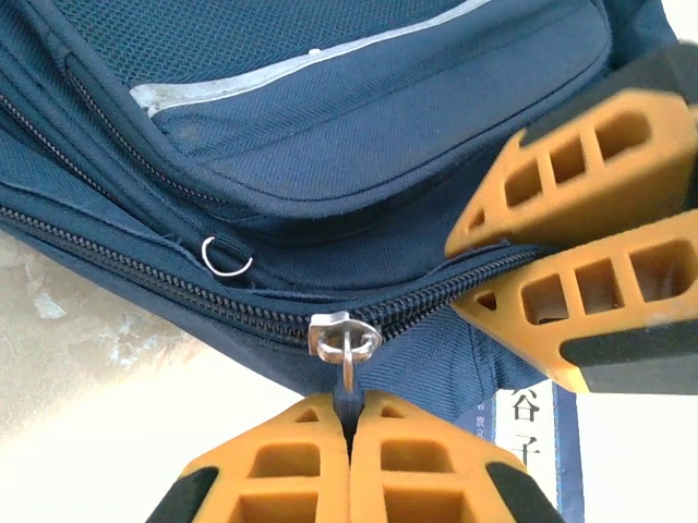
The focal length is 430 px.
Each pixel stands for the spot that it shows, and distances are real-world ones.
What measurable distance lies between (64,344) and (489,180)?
0.532 ft

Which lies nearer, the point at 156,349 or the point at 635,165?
the point at 635,165

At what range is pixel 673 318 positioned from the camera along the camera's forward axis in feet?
0.247

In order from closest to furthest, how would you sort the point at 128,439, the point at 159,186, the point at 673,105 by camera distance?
1. the point at 673,105
2. the point at 159,186
3. the point at 128,439

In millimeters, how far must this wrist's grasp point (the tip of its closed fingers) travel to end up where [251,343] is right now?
29

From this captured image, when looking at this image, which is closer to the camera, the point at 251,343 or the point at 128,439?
the point at 251,343

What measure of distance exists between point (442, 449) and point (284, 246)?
7.2cm

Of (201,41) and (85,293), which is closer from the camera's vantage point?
(201,41)

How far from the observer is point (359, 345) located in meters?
0.083

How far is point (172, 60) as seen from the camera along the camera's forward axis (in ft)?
0.379

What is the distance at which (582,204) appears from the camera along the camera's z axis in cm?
9.6

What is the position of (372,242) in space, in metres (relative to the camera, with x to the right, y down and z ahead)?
(0.009, -0.005, 0.139)

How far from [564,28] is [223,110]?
0.575ft

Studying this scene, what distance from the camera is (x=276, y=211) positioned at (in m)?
0.113

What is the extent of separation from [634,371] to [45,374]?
0.185 m

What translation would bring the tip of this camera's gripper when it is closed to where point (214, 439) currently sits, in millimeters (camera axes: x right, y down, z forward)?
(-54, 39, 77)

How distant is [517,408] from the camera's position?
220mm

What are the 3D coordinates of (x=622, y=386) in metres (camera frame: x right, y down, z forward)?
(0.061, 0.028, 0.093)

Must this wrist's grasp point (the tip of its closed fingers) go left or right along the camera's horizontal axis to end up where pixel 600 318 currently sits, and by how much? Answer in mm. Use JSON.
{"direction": "right", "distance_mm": 51}

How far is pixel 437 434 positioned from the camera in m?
0.072

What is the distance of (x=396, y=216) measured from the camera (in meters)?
0.146

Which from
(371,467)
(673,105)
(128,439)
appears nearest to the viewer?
(371,467)

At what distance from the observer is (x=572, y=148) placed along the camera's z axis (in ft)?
0.332

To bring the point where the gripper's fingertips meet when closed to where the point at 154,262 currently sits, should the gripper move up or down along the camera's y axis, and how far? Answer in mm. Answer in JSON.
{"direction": "up", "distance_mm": 33}

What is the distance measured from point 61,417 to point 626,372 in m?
0.179

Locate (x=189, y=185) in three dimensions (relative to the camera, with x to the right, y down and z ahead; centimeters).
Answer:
(-4.0, -1.9, 10.8)
